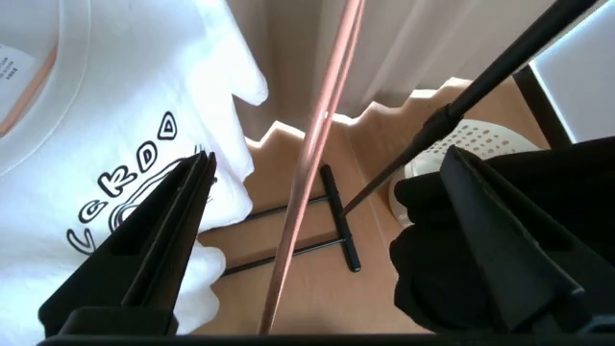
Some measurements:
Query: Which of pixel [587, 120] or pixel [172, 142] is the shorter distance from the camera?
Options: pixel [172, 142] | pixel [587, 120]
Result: pixel [172, 142]
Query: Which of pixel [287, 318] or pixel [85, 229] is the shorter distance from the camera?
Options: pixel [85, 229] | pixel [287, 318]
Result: pixel [85, 229]
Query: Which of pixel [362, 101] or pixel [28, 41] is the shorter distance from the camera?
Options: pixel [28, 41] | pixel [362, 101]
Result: pixel [28, 41]
